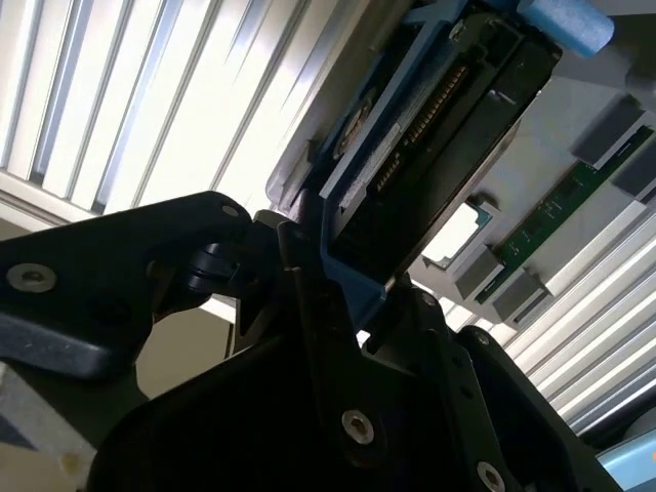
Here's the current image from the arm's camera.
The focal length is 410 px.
What is the depth value of the spot at x=247, y=44? Reply in plain English.
I'd estimate 0.222 m.

Where along the depth axis is the spot at x=265, y=269, counting from the camera? Reply in plain English.
Around 0.108 m.

Is the disk at pixel x=431, y=133 in front of the spot at x=42, y=310, as seen from the camera?
Nope

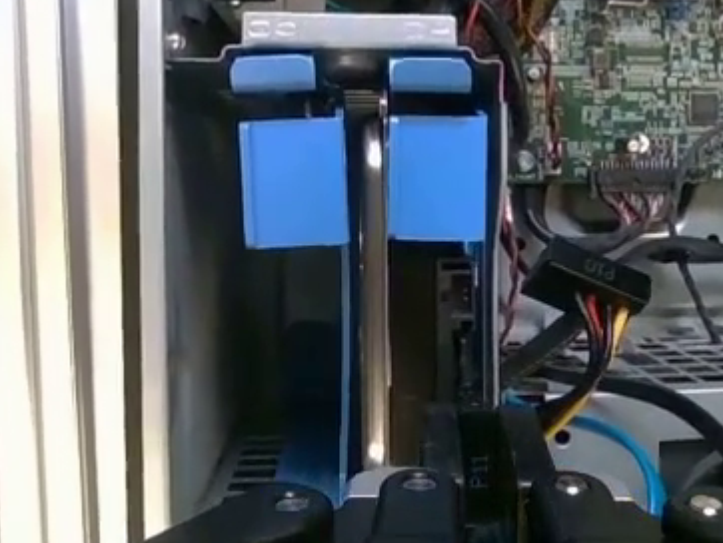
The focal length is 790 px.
What is the depth value of the spot at x=36, y=500? Reply in plain English.
I'd estimate 0.334 m.

Where along the depth axis is the disk at pixel x=374, y=302, counting from the camera? Reply in plain English.
Around 0.173 m.

Is the spot at x=642, y=436 in front of the spot at x=132, y=152, as seen from the camera?
Nope

